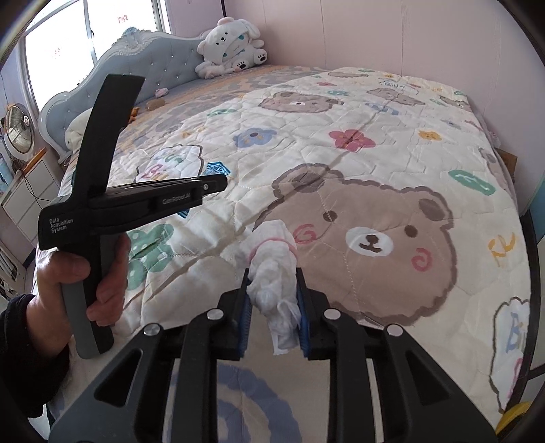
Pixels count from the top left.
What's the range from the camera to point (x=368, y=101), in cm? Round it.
52

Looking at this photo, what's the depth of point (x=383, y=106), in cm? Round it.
49

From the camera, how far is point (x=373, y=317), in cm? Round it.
14

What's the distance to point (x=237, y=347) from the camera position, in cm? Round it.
7

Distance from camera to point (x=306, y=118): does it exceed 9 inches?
yes

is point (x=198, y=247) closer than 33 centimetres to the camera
yes

